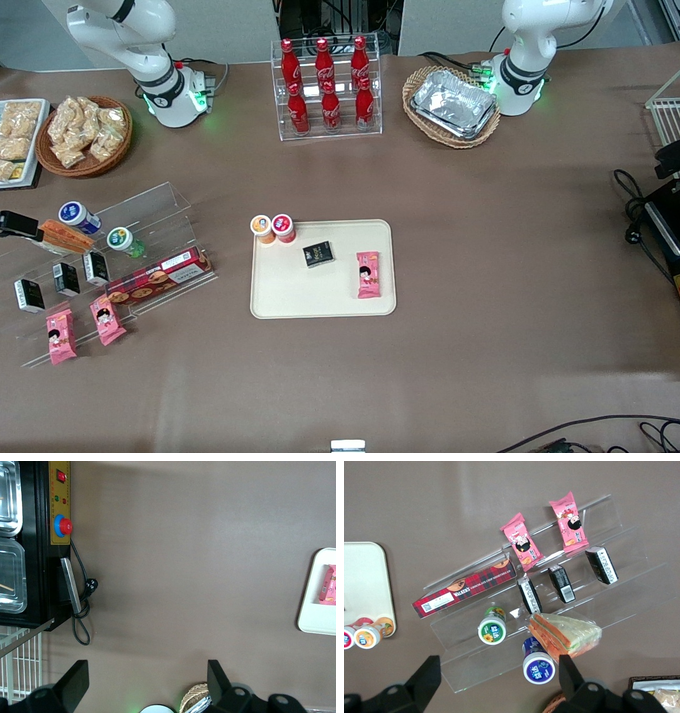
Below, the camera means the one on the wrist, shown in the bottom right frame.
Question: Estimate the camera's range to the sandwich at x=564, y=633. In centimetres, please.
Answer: 32.4 cm

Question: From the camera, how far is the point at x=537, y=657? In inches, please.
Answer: 13.4 in

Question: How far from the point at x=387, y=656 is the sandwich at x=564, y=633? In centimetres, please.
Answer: 54.9 cm

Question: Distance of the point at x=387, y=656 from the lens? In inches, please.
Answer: 23.5 in

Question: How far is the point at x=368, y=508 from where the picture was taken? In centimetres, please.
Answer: 50.4 cm

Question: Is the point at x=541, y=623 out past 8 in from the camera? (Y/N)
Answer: Y

